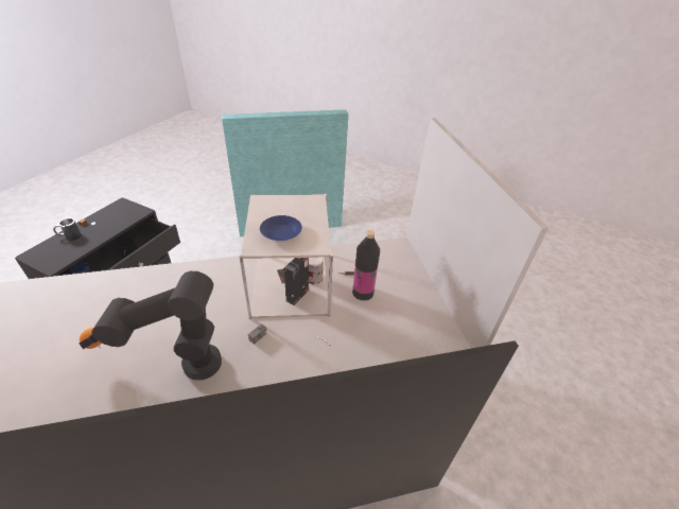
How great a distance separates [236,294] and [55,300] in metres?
0.672

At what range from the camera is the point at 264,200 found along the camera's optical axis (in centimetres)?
151.7

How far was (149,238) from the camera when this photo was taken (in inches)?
89.79

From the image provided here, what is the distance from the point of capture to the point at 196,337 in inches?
45.90

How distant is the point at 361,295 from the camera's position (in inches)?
60.93

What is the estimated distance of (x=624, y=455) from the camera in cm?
208.3

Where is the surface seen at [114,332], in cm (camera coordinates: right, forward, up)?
(-61.0, 106.1, -21.1)

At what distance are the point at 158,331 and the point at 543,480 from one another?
1.965 m

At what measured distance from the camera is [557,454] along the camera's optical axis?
81.53 inches

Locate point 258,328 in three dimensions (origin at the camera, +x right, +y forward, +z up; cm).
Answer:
(-28.8, 139.3, -26.2)

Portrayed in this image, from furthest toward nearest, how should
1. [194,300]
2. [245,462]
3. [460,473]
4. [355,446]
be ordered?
[460,473], [355,446], [245,462], [194,300]

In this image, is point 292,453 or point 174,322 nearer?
point 292,453

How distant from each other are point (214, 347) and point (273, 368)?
0.692ft

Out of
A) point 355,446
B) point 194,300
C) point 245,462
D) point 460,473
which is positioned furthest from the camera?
point 460,473

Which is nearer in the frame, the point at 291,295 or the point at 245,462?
the point at 245,462

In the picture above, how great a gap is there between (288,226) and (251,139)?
1626mm

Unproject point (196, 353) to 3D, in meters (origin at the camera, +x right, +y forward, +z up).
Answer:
(-0.431, 1.185, -0.300)

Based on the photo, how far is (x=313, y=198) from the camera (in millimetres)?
1544

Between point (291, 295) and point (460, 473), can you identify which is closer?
point (291, 295)

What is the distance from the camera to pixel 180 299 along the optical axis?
102.7 cm

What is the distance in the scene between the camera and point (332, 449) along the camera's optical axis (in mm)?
1354

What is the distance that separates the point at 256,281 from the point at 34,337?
2.556ft

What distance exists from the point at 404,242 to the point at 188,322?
42.57 inches
